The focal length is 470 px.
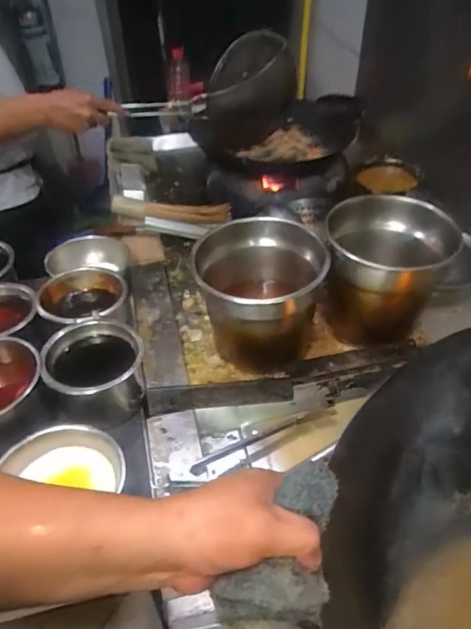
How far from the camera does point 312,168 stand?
4.133 feet

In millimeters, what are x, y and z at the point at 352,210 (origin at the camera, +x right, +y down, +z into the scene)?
(227, -200, 904)

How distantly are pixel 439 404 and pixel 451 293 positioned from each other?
653 millimetres

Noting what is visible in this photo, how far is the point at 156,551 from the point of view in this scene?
290 millimetres

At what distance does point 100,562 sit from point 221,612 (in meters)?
0.085

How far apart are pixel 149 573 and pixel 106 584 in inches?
1.16

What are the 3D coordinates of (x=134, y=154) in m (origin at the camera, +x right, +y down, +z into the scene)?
(-0.329, -0.520, 1.563)

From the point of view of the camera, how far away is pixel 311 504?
1.046 feet

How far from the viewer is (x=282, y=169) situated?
1.267 metres

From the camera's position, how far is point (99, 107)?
3.281 ft

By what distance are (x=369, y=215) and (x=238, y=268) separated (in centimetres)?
27.3

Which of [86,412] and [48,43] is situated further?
[48,43]

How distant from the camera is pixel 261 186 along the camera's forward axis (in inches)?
51.15

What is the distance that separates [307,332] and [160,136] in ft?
3.845

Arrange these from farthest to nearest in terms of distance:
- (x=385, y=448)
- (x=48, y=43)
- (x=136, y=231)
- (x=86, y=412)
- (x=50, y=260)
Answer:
1. (x=48, y=43)
2. (x=136, y=231)
3. (x=50, y=260)
4. (x=86, y=412)
5. (x=385, y=448)

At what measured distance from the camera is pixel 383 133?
5.654 feet

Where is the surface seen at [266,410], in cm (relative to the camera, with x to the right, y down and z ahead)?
(5.5, 16.6, 79.7)

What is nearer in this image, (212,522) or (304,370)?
(212,522)

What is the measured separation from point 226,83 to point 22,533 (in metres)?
0.990

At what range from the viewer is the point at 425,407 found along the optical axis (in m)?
0.445

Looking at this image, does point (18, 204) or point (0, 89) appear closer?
point (0, 89)

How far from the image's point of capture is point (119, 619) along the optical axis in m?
1.235

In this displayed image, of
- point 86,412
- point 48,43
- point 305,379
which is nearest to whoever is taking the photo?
point 86,412
